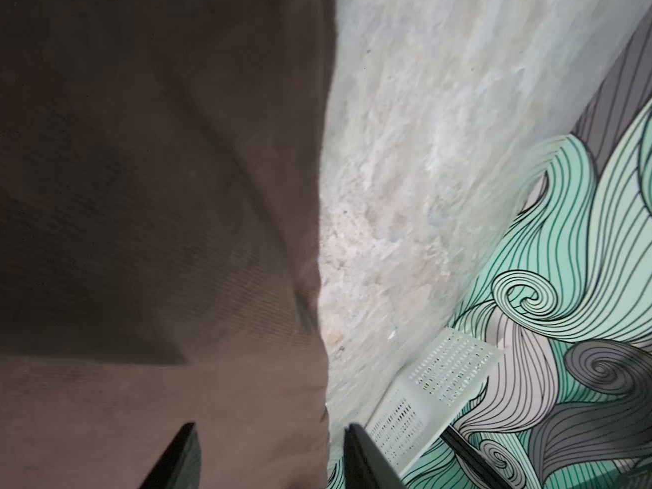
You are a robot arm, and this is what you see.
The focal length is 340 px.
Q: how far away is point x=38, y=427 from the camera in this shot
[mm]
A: Depth: 90 mm.
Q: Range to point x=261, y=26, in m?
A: It's roughly 0.080 m from the lens.
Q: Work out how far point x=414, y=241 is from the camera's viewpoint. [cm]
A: Roughly 28.4 cm.
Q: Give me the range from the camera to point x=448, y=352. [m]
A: Its depth is about 0.706 m.
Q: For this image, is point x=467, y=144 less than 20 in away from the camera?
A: yes
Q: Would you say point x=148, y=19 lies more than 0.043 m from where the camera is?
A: yes
